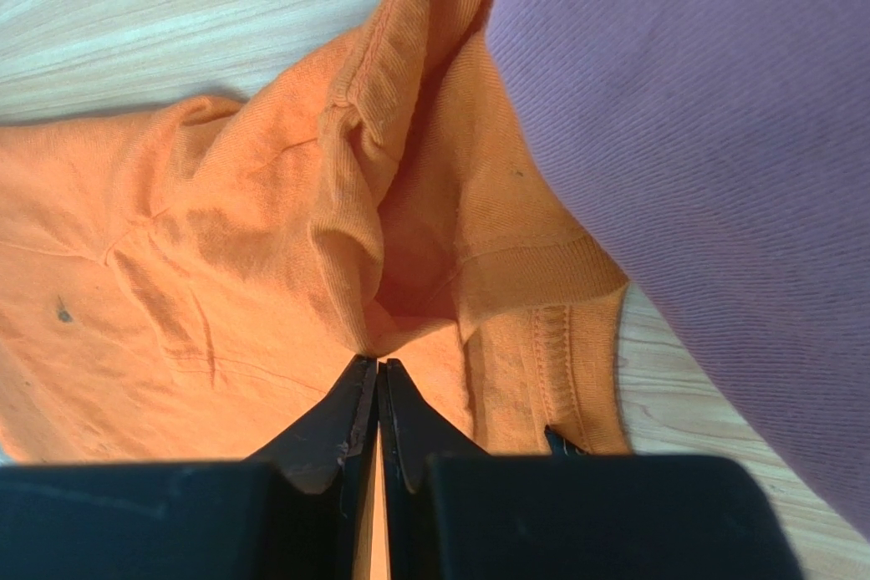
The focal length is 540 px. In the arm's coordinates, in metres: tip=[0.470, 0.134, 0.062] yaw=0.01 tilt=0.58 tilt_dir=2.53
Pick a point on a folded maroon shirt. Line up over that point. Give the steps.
Folded maroon shirt: pixel (730, 188)
Going straight down, the gripper lands at: (405, 326)
Gap right in the image ≈ 0.066 m
Gap up in the image ≈ 0.071 m
Image right, in the arm's axes = (cos(yaw), sin(yaw)) = (cos(0.01), sin(0.01)) = (1.000, 0.010)
Image up, in the arm's axes = (-sin(yaw), cos(yaw)) = (-0.010, 1.000)
Move = gap right × image right + gap up × image up = 0.066 × (1.000, 0.010) + 0.071 × (-0.010, 1.000) = (0.065, 0.072) m
New position = tip + move = (0.470, 0.134) + (0.065, 0.072) = (0.535, 0.206) m
Distance to move = √(0.065² + 0.072²) = 0.097 m
Lined up before the move (within 0.02 m)? 0.097 ≥ 0.02, so no
